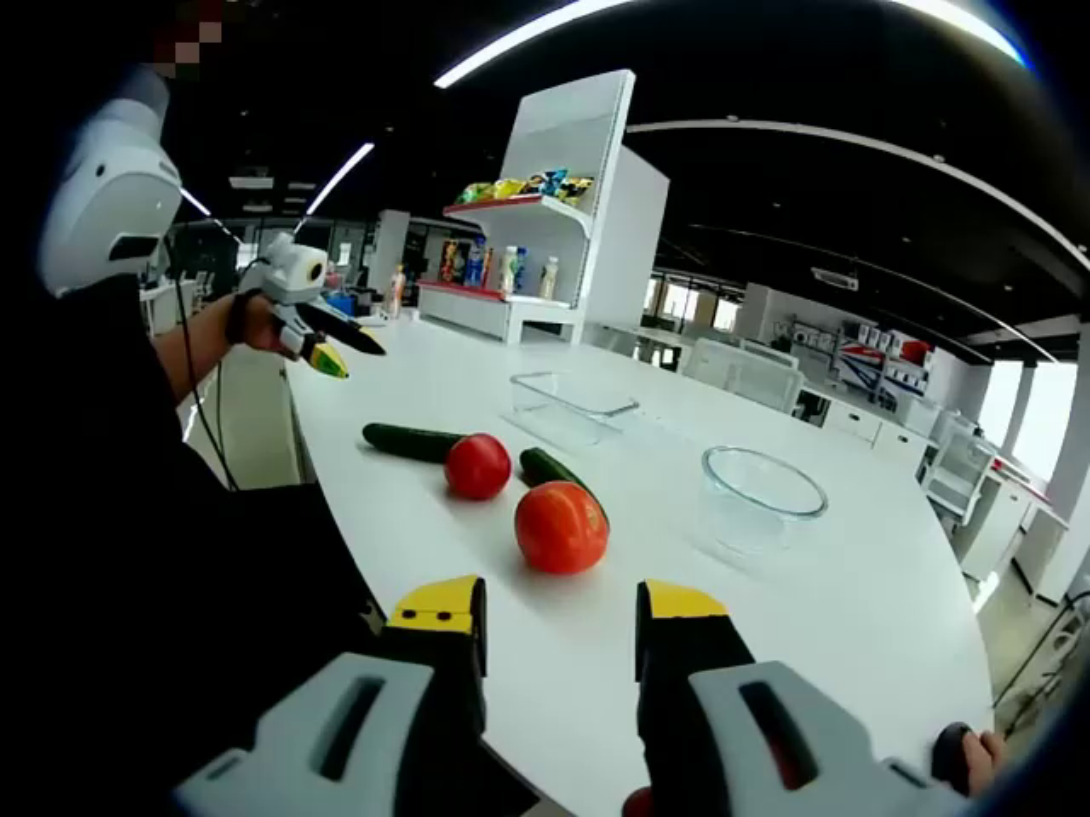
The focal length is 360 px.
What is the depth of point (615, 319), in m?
3.621
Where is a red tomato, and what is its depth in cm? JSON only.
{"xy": [562, 528], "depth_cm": 25.5}
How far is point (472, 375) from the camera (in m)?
0.799
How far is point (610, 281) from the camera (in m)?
3.347
